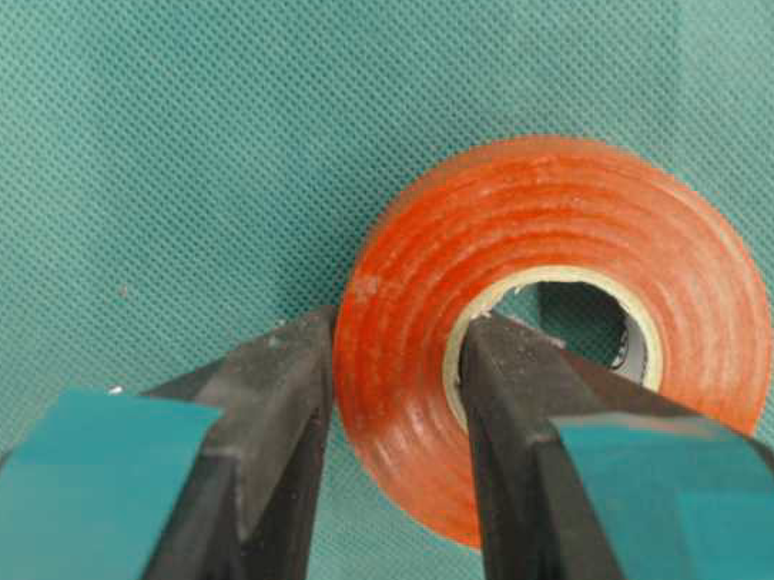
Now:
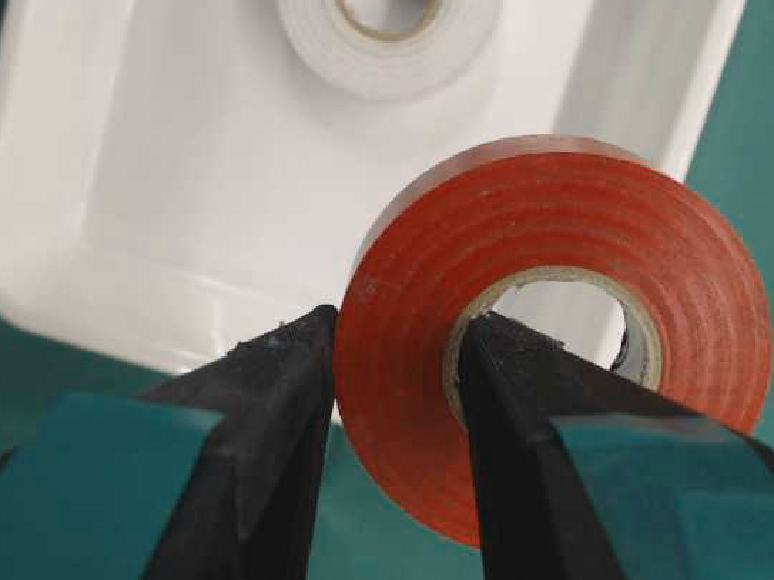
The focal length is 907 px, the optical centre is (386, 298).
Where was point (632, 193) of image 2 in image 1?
moved
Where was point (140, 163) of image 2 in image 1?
out of view
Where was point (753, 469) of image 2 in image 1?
on the gripper
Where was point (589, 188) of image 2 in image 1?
moved
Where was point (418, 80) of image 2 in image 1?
out of view
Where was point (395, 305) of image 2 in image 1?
moved
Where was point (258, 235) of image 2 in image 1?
out of view
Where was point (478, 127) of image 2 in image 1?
out of view
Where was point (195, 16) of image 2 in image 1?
out of view
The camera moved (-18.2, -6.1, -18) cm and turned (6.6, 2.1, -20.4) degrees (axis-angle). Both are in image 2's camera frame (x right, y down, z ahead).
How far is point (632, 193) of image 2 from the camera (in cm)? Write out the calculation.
Match in image 1: it moved, so can't triangulate
Estimated depth ≈ 13.8 cm
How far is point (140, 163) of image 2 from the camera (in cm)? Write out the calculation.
Match in image 1: out of view, so can't triangulate
Estimated depth ≈ 33.3 cm
